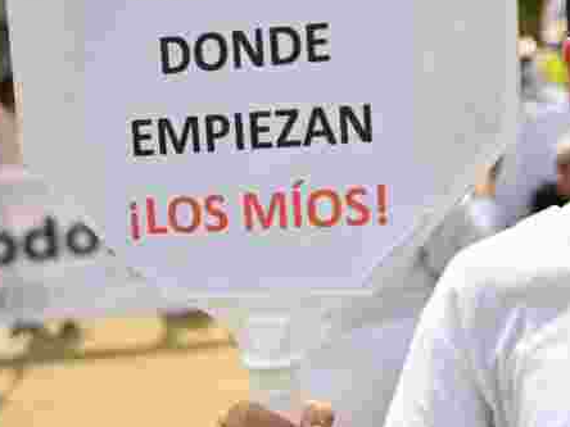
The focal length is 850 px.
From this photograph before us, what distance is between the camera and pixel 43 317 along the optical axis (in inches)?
227

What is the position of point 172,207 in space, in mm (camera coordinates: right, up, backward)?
(-114, 7, -898)

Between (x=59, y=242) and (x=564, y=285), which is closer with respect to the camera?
(x=564, y=285)

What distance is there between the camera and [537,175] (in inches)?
165

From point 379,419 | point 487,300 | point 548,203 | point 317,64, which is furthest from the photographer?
point 548,203

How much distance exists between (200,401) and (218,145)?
3863mm

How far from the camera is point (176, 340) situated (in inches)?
229

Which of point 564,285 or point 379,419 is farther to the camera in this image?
point 379,419

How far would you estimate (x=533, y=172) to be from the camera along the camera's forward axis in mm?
4152

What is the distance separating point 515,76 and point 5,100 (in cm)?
632

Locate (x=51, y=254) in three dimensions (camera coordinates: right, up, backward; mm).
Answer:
(-1489, -258, -5727)

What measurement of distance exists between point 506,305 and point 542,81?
7765mm

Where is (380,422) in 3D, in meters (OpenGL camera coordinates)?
(0.20, -0.43, -1.79)

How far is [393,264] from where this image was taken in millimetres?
827

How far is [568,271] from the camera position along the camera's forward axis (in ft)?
3.12

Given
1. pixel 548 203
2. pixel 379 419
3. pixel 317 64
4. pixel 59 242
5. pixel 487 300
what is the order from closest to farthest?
pixel 317 64
pixel 487 300
pixel 379 419
pixel 548 203
pixel 59 242

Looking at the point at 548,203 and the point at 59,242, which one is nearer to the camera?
the point at 548,203

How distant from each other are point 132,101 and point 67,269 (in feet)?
16.4

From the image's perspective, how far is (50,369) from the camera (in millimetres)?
5512

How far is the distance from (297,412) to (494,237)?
13.7 inches

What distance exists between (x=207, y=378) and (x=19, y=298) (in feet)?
5.23

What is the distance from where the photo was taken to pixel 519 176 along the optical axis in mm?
3544

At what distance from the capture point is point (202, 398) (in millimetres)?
4630
